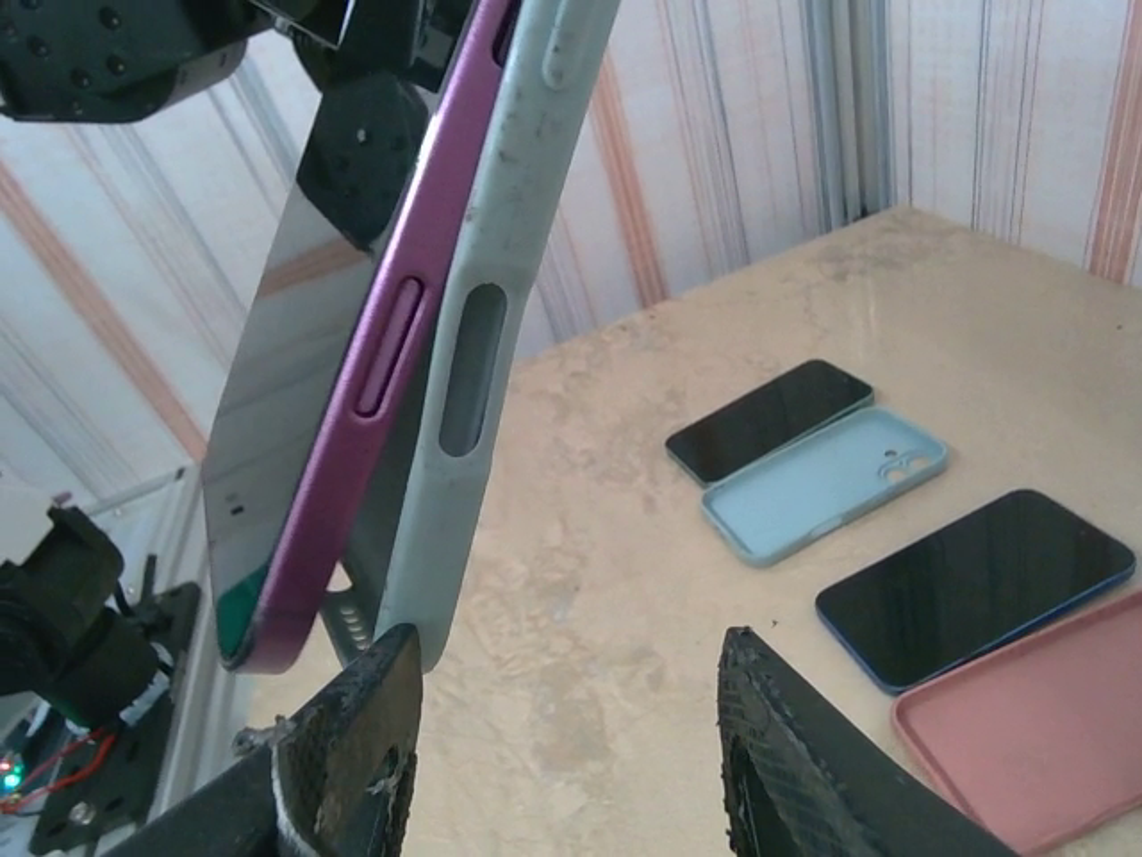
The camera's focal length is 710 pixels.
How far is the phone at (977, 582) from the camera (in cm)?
38.5
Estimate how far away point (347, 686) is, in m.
0.080
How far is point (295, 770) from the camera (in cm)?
6.4
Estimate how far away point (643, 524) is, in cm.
48.3
